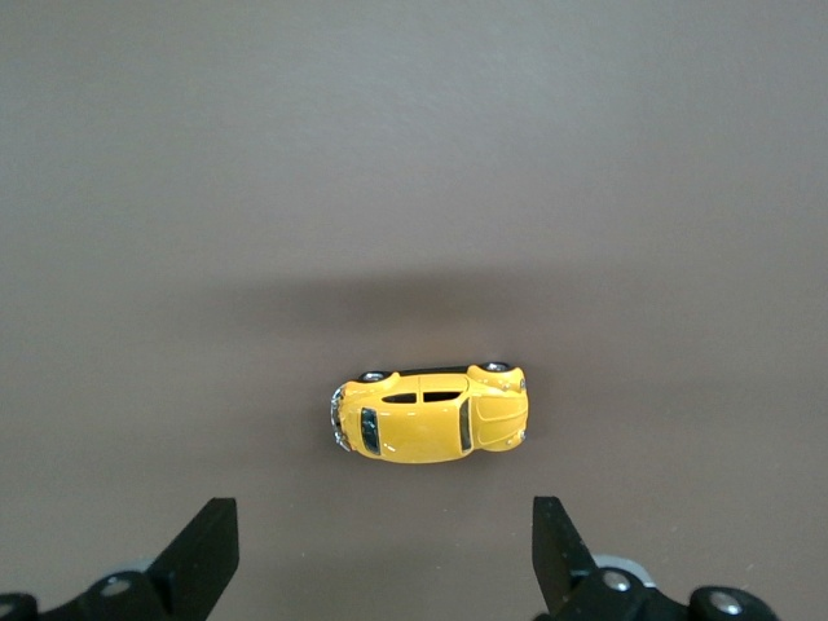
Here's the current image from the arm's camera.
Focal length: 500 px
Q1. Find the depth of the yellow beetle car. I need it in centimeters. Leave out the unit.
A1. 25.6

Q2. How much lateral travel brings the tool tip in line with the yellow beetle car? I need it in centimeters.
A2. right: 1.0

